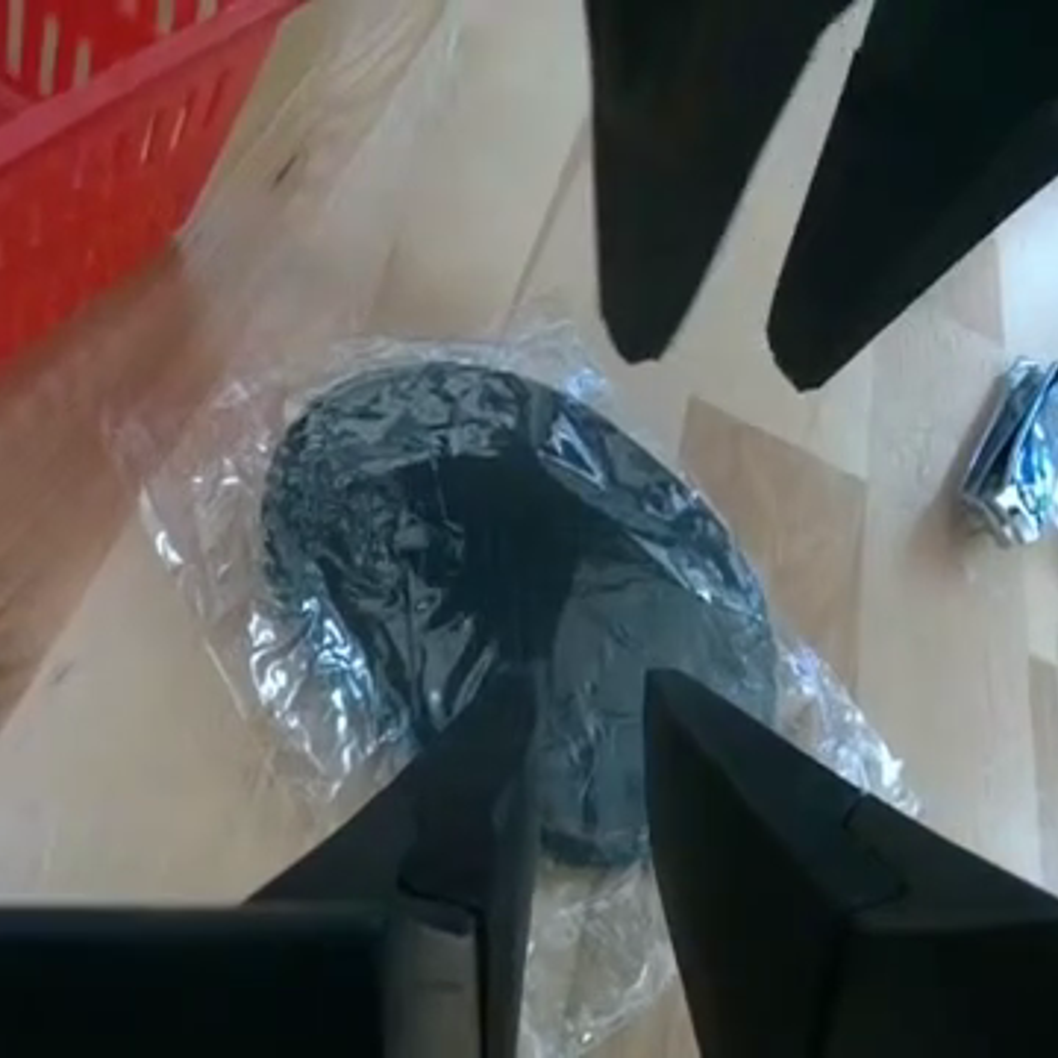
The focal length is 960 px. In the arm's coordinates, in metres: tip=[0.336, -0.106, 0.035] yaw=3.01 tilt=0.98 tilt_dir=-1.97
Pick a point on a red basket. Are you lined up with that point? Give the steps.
Red basket: at (4, 130)
Where the gripper would land if lowered vertically: (476, 816)
Error right in the picture ≈ -0.076 m
Error up in the picture ≈ 0.050 m
Picture right, in the arm's axes = (cos(yaw), sin(yaw)) = (cos(3.01), sin(3.01)) = (-0.991, 0.131)
Picture up, in the arm's axes = (-sin(yaw), cos(yaw)) = (-0.131, -0.991)
Move = error right · picture right + error up · picture up = -0.076 · (-0.991, 0.131) + 0.050 · (-0.131, -0.991) = (0.069, -0.060) m
Target = tip + move = (0.336, -0.106) + (0.069, -0.060) = (0.405, -0.166) m
Length of the move = √(0.069² + (-0.060)²) = 0.091 m
Lined up (within 0.02 m)? 0.091 ≥ 0.02, so no
